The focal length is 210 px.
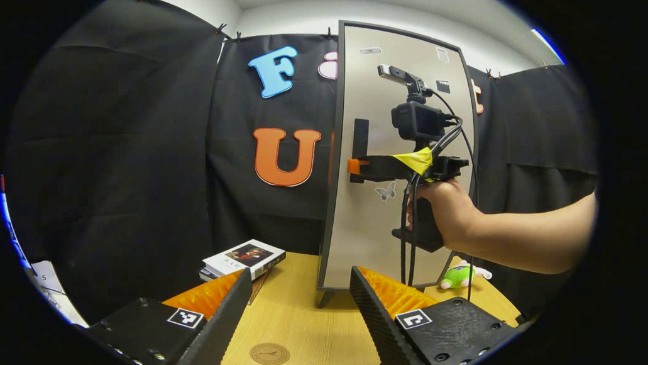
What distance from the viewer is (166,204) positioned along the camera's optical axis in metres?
0.64

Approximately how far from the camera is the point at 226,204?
2.816 feet

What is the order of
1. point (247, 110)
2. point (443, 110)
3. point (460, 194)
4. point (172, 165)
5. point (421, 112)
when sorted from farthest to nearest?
point (247, 110), point (172, 165), point (443, 110), point (421, 112), point (460, 194)

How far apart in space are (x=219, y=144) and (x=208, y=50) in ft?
1.86

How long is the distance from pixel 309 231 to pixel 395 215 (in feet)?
1.69

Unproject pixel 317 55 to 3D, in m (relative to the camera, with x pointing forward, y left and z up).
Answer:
(0.840, 0.015, 0.741)

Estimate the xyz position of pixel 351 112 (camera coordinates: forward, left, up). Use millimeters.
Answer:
(392, -59, 164)

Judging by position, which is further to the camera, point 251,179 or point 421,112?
point 251,179

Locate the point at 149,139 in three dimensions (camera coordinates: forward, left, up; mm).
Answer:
(543, 670, 194)

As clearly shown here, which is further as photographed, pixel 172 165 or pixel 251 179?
pixel 251 179

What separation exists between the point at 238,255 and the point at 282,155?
1.636 ft

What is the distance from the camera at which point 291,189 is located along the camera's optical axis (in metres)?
0.85

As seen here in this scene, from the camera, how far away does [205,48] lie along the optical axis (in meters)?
0.63

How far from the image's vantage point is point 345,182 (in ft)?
1.35

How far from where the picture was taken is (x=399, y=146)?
1.306ft

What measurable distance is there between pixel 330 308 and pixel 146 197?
808 millimetres

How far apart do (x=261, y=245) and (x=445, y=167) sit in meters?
0.64

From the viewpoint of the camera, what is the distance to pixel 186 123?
676 millimetres

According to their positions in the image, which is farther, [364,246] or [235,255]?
[235,255]

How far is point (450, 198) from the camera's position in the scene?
203 mm

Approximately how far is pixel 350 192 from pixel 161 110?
796mm

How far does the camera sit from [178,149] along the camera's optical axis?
0.67 m

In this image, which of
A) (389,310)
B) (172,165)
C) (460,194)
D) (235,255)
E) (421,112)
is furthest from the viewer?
(172,165)
